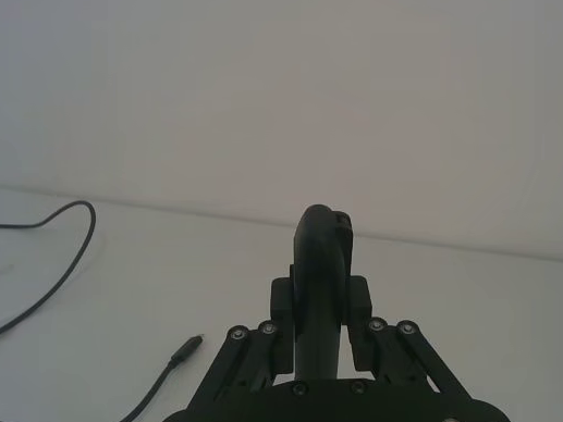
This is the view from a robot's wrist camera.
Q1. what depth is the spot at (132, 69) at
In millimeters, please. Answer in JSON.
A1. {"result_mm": 531}

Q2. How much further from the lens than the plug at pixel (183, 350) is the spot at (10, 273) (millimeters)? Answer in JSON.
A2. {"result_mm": 114}

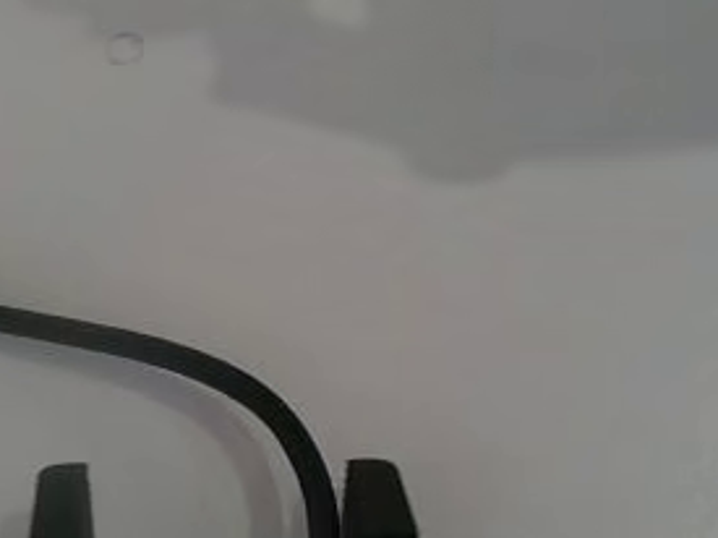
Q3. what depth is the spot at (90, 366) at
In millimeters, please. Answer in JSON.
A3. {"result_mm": 183}

